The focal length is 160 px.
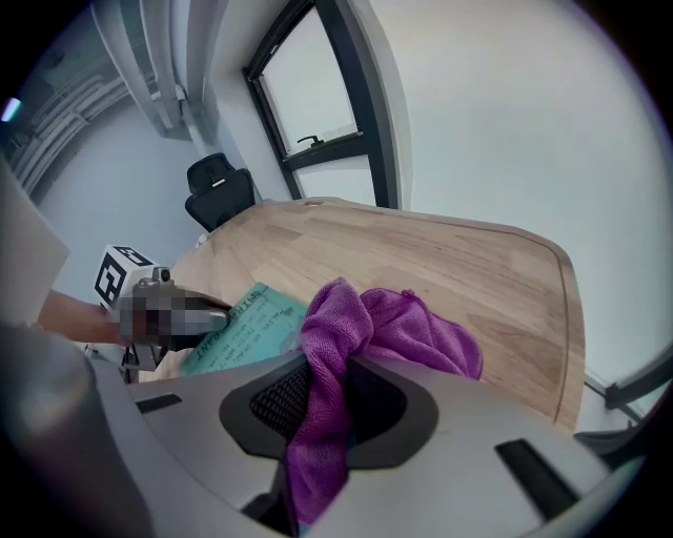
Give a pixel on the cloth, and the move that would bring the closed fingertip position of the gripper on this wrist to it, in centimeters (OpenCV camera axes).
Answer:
(395, 326), offset (5.3, -1.3, 0.6)

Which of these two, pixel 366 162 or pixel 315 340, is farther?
pixel 366 162

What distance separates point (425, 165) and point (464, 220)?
1.416ft

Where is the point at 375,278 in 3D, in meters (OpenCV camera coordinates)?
(0.054, 0.008, 0.207)

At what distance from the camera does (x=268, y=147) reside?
955mm

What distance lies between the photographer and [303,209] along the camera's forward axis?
0.526 meters

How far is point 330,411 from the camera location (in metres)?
0.080

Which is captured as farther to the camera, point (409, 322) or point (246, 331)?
point (246, 331)

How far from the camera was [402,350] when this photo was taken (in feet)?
0.343

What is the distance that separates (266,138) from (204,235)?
2.735 feet

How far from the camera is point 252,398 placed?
0.048 m

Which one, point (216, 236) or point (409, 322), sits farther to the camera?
point (216, 236)

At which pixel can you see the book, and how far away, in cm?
[237, 328], 16.6 cm

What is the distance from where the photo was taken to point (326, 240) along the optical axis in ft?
1.052

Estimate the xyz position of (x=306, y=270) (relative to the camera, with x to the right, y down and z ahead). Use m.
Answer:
(-0.048, -0.004, 0.265)

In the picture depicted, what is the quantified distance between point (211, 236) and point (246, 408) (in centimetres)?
99.6

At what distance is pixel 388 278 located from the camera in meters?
0.201

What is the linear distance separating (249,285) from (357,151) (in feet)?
2.365

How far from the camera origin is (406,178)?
0.608m
